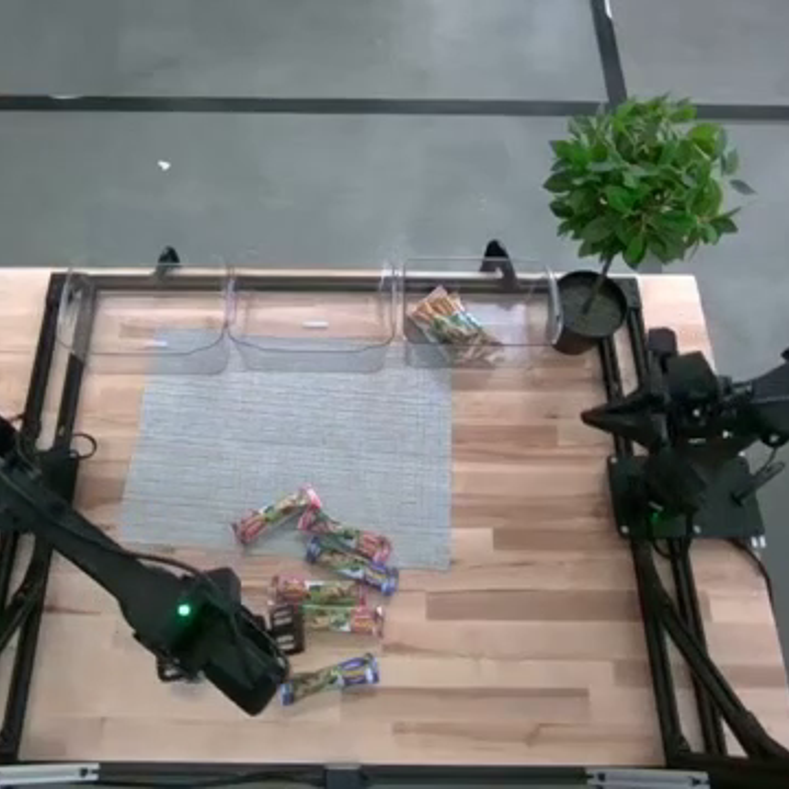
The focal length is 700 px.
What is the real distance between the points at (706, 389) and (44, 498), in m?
0.62
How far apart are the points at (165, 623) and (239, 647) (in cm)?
8.8
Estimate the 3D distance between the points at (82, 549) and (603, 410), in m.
0.55
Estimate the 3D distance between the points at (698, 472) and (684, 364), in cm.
30.0
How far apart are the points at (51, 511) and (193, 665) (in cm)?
20.2
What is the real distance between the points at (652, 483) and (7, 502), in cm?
78.1
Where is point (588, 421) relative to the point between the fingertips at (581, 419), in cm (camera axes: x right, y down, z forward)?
0.4, 0.2, -0.9
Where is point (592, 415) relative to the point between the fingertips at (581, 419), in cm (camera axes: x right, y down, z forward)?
0.8, -0.5, -1.0
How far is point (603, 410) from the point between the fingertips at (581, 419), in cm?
2.5
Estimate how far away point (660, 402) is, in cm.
72.6
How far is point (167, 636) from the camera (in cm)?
65.3
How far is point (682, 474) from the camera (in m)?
0.66
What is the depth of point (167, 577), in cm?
66.3
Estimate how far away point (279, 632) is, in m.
0.80
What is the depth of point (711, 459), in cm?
90.2
